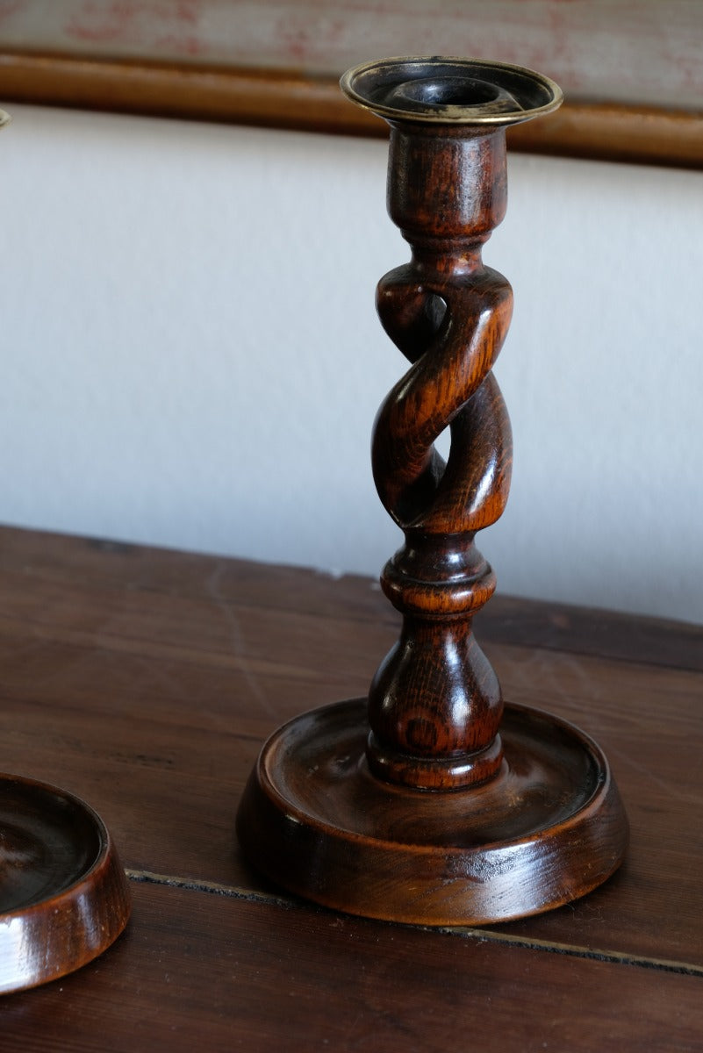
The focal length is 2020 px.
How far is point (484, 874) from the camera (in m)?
0.703
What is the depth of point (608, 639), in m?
0.954
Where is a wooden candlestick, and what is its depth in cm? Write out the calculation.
Pixel: (433, 697)
Endpoints: (427, 918), (453, 59)
Span in the image = sqrt((453 - 427)^2 + (918 - 59)^2) = 859 px
Real span: about 30.5 cm
Distance = focal length * real span / span in the image = 2020 * 30.5 / 859 = 71.7 cm
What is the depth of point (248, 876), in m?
0.744
